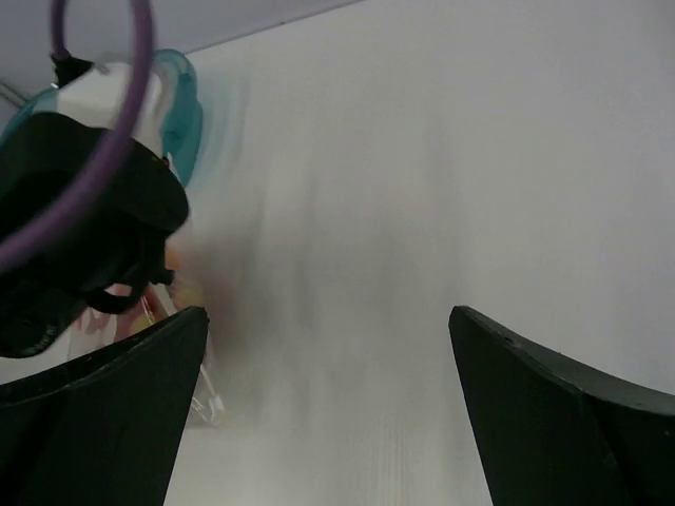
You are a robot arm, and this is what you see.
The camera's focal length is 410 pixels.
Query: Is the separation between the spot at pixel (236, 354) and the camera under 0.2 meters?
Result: Nope
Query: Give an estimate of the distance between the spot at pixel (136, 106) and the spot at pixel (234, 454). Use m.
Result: About 0.340 meters.
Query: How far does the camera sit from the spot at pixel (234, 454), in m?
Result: I'd say 0.405 meters.
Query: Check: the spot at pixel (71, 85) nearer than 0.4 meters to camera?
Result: Yep
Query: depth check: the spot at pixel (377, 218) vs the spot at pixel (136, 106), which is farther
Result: My answer is the spot at pixel (377, 218).
